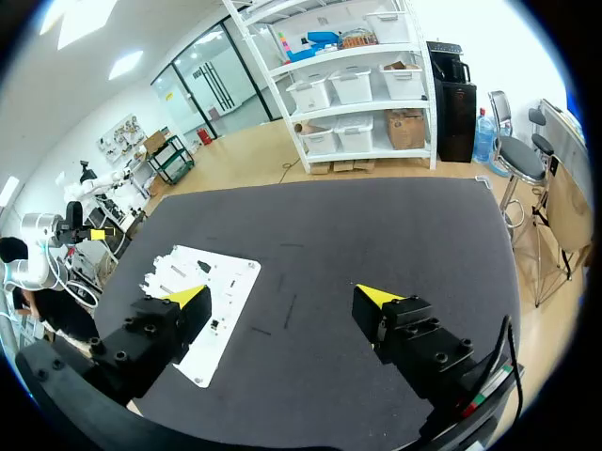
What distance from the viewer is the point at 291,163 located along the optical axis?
6.180 feet

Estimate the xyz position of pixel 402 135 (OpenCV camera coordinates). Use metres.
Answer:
(0.796, -0.600, 1.166)

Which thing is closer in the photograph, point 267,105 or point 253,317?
point 253,317

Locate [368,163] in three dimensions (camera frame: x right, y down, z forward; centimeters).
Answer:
(60.3, -43.3, 142.0)

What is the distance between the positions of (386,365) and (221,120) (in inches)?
154.48

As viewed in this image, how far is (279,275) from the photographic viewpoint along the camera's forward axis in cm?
32.9

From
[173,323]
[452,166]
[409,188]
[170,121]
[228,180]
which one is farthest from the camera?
[170,121]

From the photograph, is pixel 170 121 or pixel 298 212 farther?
pixel 170 121

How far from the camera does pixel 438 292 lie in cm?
20.6

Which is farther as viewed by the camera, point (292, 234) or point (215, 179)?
point (215, 179)

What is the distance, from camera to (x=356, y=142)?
1.325m

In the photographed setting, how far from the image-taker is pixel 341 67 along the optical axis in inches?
46.88

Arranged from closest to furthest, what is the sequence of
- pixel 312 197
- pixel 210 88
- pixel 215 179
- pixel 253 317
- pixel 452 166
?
pixel 253 317 → pixel 312 197 → pixel 452 166 → pixel 215 179 → pixel 210 88

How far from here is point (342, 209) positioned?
0.375m

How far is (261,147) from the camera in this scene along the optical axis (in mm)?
2407

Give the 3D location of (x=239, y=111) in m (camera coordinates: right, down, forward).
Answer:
(-0.888, -1.897, 3.031)

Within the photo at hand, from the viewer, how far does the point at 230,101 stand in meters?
2.895

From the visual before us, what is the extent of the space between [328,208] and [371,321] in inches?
12.59

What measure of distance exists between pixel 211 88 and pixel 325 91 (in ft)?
8.825

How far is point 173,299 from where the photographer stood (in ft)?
0.248

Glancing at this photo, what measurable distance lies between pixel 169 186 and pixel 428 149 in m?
3.584

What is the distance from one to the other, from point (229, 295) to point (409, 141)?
4.818ft

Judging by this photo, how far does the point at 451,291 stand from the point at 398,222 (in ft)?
0.503
